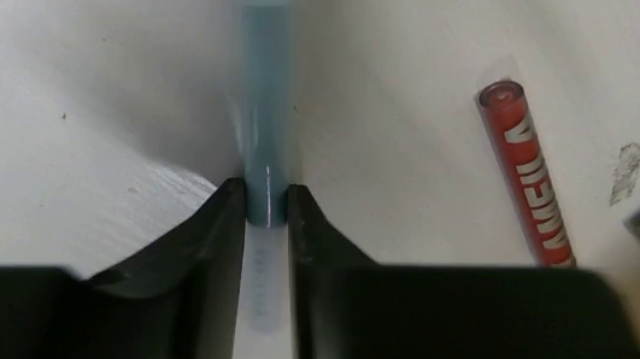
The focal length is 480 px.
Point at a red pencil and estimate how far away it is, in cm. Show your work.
Location: (524, 176)
Edges: (508, 184), (546, 170)
Span in the image = sqrt((546 - 508)^2 + (184 - 170)^2) = 40 px
Actual span: about 1.3 cm
Distance from the camera = focal length * actual span / span in the image = 480 * 1.3 / 40 = 15.6 cm
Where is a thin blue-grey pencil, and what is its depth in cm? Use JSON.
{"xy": [265, 74], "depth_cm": 12.9}
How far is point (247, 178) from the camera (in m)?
0.147
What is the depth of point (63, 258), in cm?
15.4
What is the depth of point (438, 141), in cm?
15.4
